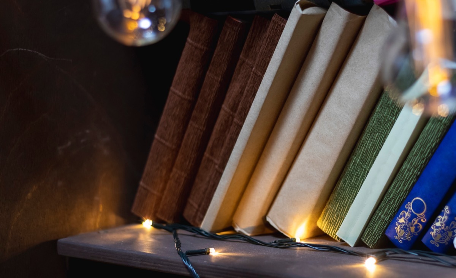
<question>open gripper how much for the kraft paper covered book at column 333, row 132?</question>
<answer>0.041 meters</answer>
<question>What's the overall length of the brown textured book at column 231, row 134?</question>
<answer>0.214 meters</answer>
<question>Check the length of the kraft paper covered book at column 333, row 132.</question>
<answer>0.215 meters</answer>
